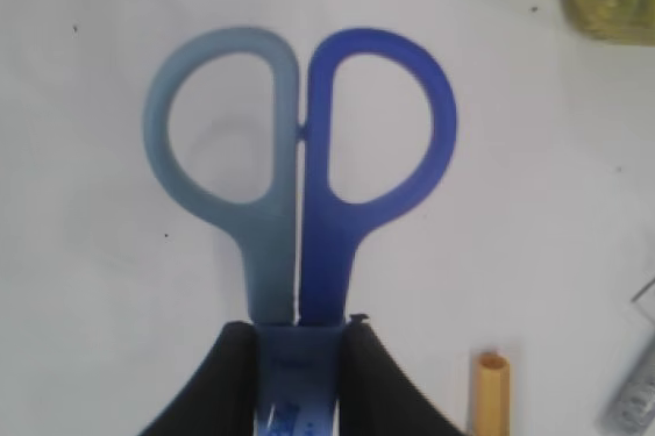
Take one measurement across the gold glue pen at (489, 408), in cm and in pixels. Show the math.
Real size ≈ 1.2 cm
Opposite edges: (474, 408), (508, 408)
Size in the image = 508 - 474 = 34 px
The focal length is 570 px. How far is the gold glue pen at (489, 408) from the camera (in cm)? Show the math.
Distance = focal length × real size / size in the image = 570 × 1.2 / 34 = 20.1 cm
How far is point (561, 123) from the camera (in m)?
0.193
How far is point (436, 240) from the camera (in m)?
0.200
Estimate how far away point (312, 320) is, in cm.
11.0
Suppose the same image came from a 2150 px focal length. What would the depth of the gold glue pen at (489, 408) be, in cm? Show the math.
Distance = focal length × real size / size in the image = 2150 × 1.2 / 34 = 75.9 cm
